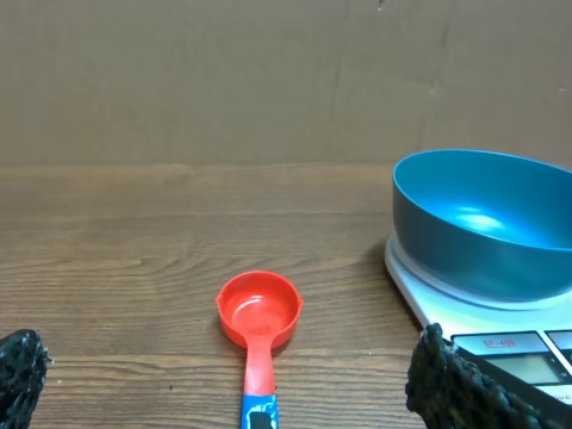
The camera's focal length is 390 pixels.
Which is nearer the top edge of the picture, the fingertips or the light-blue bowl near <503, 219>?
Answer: The light-blue bowl near <503, 219>
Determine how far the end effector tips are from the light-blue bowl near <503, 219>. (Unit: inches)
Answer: 15.0 inches
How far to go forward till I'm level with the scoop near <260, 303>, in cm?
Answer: 18.7 centimeters
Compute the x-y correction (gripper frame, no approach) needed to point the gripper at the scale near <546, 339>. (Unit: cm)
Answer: 23.0 centimeters right / 13.3 centimeters down
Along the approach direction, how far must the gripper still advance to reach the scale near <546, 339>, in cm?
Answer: 14.3 centimeters
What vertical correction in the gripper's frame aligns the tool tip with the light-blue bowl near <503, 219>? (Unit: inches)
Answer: 3.7 inches down
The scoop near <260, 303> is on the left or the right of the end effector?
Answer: Right
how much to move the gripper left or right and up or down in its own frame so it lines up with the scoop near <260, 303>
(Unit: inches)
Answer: 0.9 inches right / 5.3 inches down
